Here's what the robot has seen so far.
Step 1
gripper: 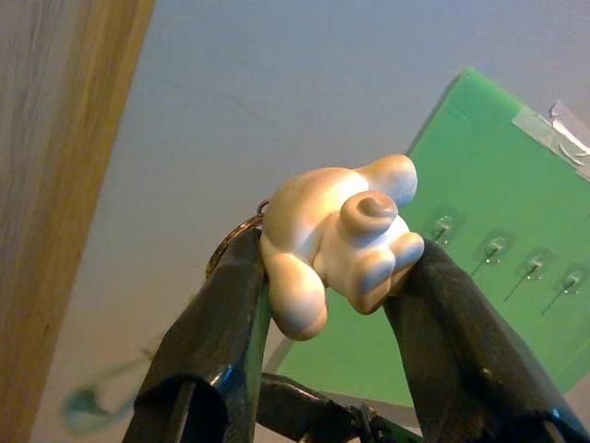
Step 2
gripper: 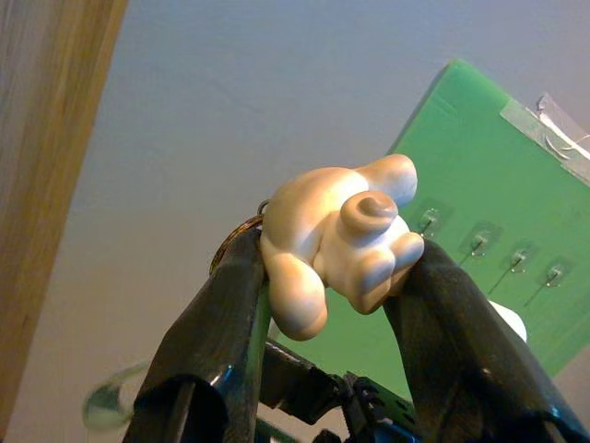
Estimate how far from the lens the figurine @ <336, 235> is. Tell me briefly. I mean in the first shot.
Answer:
Roughly 8.1 cm.
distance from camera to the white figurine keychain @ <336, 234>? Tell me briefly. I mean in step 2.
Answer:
8.2 cm.
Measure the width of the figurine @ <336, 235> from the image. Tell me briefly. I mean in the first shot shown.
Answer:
About 3.4 cm across.
